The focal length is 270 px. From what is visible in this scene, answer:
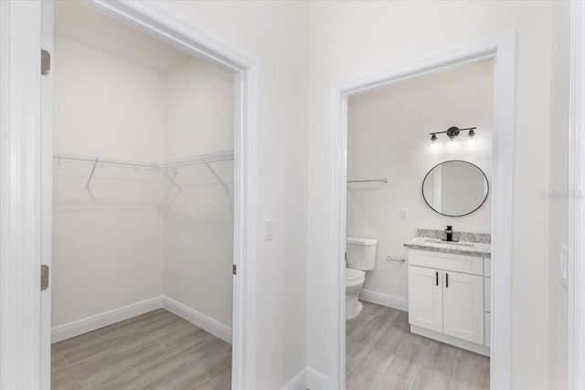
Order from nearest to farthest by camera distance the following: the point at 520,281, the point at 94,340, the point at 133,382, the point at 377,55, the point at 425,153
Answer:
the point at 520,281 < the point at 377,55 < the point at 133,382 < the point at 94,340 < the point at 425,153

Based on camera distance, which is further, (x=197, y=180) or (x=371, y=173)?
(x=371, y=173)

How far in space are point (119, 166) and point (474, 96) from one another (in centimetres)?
369

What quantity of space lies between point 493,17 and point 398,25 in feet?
1.50

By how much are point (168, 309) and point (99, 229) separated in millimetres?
1148

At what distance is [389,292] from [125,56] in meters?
3.87

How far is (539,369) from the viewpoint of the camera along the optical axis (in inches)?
44.7

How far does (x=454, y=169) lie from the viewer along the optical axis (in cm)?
287

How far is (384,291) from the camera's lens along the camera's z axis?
330 cm

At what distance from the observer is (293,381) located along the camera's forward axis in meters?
1.80

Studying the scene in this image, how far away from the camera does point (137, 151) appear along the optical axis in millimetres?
2971

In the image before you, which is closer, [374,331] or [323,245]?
[323,245]

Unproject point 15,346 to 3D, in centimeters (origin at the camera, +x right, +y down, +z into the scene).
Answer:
(-81, 44, 80)

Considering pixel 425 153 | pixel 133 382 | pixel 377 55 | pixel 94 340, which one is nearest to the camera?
pixel 377 55

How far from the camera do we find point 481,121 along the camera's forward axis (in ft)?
8.87

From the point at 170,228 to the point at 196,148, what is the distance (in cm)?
101

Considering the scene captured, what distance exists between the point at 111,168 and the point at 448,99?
11.7ft

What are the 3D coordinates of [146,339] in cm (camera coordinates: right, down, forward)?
(-134, 133, 251)

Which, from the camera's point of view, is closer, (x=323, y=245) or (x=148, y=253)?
(x=323, y=245)

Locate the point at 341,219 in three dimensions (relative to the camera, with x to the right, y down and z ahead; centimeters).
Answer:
(32, 16, 180)

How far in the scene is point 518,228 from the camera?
1.18 meters

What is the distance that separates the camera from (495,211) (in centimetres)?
123

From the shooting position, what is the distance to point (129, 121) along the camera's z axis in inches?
114
